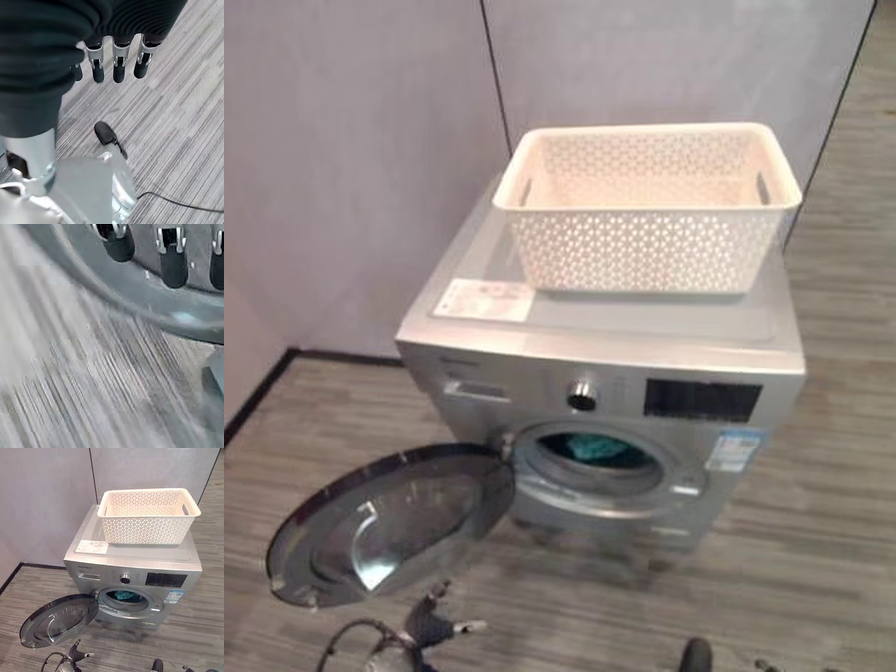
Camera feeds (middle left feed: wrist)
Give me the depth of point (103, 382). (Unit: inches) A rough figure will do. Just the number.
25
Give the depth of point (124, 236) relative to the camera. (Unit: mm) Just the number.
151
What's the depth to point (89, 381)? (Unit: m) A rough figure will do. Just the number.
0.64
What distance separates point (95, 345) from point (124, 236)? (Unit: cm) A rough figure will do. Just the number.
52
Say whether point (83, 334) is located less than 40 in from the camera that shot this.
yes
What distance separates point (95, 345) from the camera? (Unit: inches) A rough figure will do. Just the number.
26
